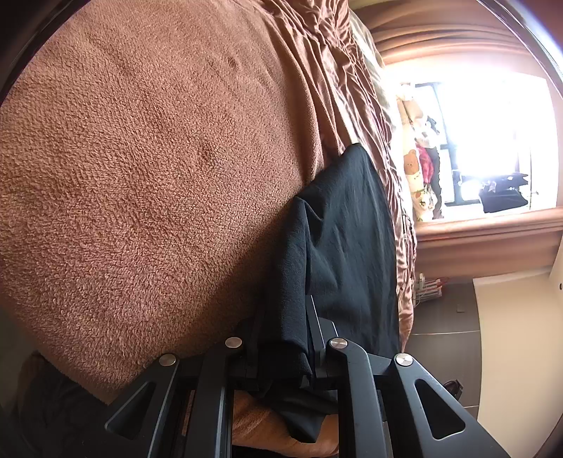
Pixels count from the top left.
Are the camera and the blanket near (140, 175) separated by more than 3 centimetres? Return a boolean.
True
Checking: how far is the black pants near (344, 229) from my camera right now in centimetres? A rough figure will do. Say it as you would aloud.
Nineteen centimetres
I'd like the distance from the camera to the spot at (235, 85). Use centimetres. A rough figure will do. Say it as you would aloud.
Eleven centimetres
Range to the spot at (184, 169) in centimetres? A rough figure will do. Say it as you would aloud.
Nine centimetres
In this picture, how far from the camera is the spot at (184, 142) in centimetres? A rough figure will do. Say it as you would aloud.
Eight centimetres
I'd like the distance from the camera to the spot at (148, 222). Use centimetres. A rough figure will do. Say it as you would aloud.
Seven centimetres
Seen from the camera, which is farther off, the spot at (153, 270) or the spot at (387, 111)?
The spot at (387, 111)
